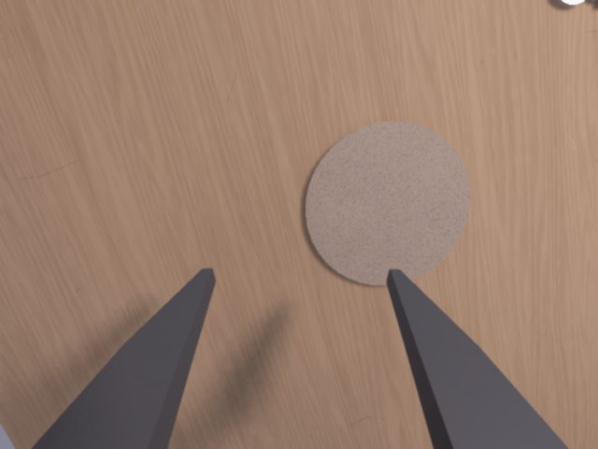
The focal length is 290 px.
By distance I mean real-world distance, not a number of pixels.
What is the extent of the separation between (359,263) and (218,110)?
0.125m

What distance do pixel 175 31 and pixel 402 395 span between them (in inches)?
10.85

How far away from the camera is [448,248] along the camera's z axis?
0.184 metres

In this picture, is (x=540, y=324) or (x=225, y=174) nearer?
(x=225, y=174)

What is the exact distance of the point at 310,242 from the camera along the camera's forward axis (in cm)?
18.5

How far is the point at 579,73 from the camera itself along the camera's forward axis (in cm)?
16.8

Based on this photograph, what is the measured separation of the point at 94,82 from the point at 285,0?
0.373ft

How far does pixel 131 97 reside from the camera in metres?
0.163

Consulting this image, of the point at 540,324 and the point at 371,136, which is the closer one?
the point at 371,136

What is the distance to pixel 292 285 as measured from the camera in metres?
0.191

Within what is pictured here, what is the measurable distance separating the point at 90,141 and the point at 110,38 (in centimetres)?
5.7

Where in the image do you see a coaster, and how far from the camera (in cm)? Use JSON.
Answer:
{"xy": [387, 202], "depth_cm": 17.6}

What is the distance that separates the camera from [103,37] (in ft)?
0.511

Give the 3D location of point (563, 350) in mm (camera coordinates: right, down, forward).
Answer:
(191, 90, 209)

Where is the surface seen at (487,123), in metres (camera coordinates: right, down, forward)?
(0.112, -0.060, 0.172)

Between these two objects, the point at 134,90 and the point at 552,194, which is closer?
the point at 134,90

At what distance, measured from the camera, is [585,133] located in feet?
0.575

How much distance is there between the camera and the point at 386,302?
196mm
